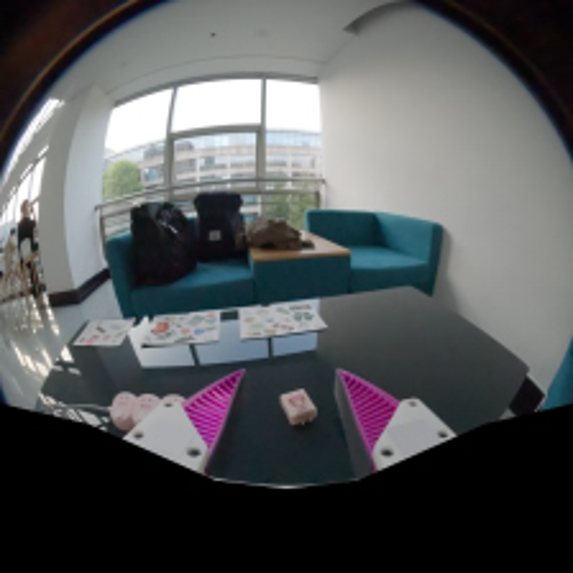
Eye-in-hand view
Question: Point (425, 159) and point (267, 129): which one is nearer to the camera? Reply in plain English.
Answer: For point (425, 159) versus point (267, 129), closer to the camera is point (425, 159).

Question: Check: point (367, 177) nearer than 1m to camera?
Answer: no

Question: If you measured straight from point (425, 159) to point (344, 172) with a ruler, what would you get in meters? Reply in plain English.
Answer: In the real scene, point (425, 159) and point (344, 172) are separated by 1.19m, point to point.

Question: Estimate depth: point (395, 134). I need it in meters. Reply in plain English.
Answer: Point (395, 134) appears at a camera distance of 1.24m.

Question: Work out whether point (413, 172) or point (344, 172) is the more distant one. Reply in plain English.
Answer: Checking point (413, 172) against point (344, 172), the farther from the camera turns out to be point (344, 172).

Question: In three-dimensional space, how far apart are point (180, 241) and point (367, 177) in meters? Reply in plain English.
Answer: The distance of point (180, 241) from point (367, 177) is about 1.64m.

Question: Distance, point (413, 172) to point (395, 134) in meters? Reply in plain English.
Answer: The vector from point (413, 172) to point (395, 134) has a length of 0.38m.

